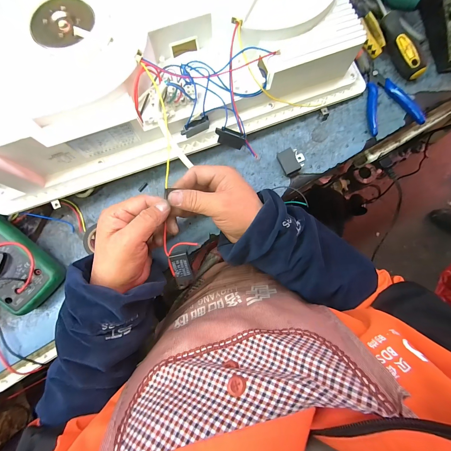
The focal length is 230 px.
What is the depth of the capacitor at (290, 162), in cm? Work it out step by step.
Endpoints: (286, 149), (298, 173)
Actual size ~ 4.3 cm
Apparent size = sqrt((298 - 286)**2 + (173 - 149)**2) = 27 px
Distance = focal length * actual size / apparent size = 230 * 4.3 / 27 = 36.6 cm
